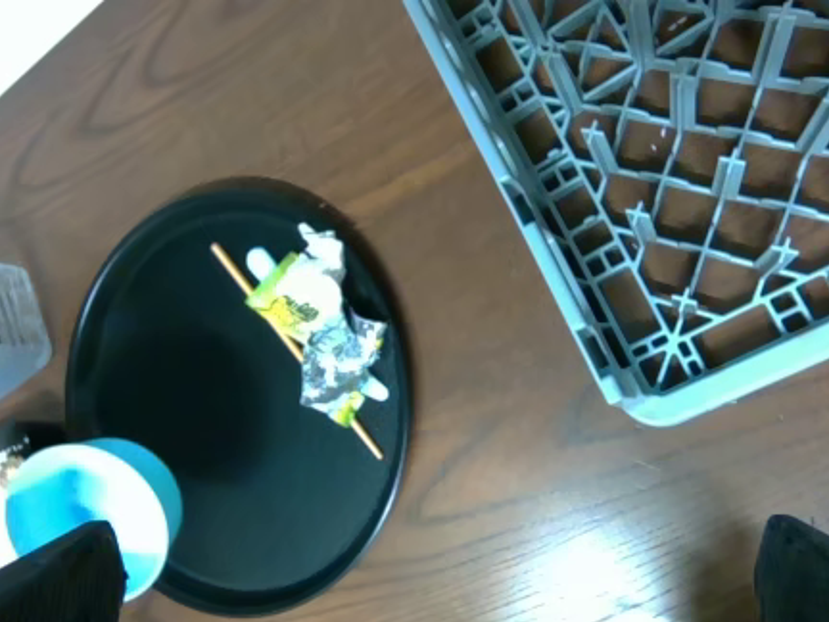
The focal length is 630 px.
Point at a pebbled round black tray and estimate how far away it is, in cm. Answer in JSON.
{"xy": [183, 377], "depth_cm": 56.5}
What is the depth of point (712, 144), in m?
0.398
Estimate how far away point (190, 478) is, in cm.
56.0
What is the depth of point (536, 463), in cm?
45.0
